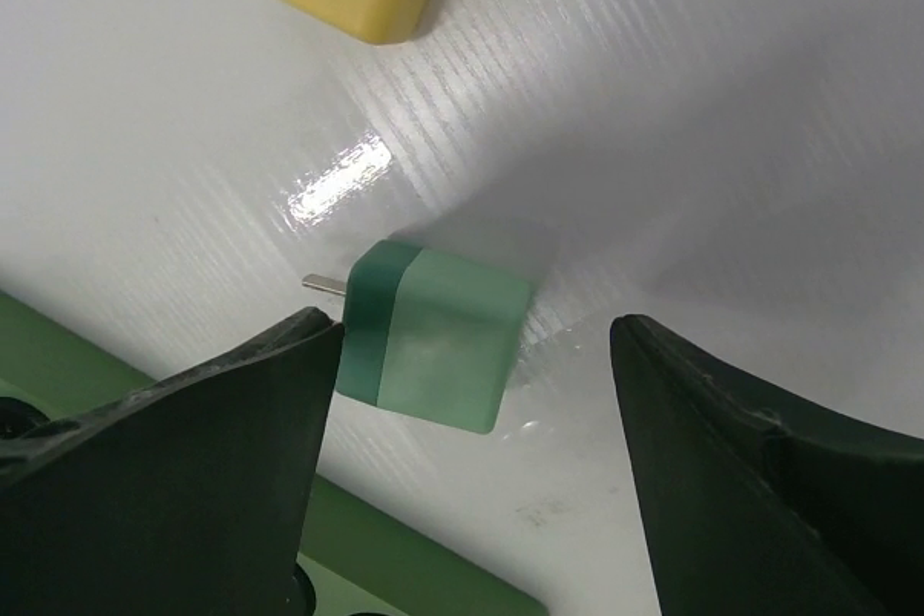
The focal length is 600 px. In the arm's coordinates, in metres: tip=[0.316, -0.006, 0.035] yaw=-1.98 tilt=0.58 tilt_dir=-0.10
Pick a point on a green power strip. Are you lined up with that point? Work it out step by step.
Green power strip: at (373, 569)
Where the gripper would land: (474, 324)
Error right in the picture ≈ -0.034 m
Error up in the picture ≈ -0.090 m
Picture right, in the arm's axes = (cos(yaw), sin(yaw)) = (cos(-1.98), sin(-1.98)) = (-0.398, -0.917)
Picture up, in the arm's axes = (-sin(yaw), cos(yaw)) = (0.917, -0.398)
Move = error right × picture right + error up × picture up = -0.034 × (-0.398, -0.917) + (-0.090) × (0.917, -0.398) = (-0.069, 0.067) m
Goal = tip + move = (0.316, -0.006) + (-0.069, 0.067) = (0.247, 0.061) m
Length of the move = √((-0.069)² + 0.067²) = 0.096 m
Lined up (within 0.02 m)? 0.096 ≥ 0.02, so no
